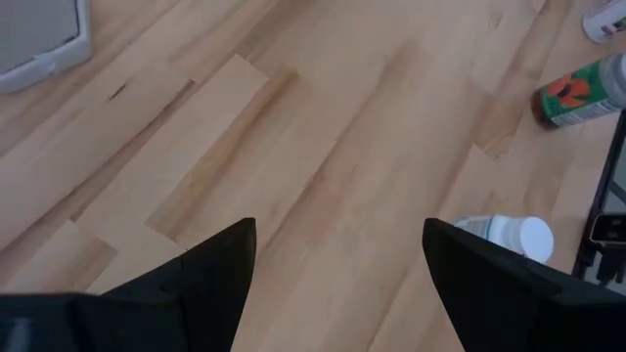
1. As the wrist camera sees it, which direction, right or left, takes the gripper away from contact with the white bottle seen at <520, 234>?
left
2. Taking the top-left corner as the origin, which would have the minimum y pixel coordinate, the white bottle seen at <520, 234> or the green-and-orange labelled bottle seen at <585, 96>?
the green-and-orange labelled bottle
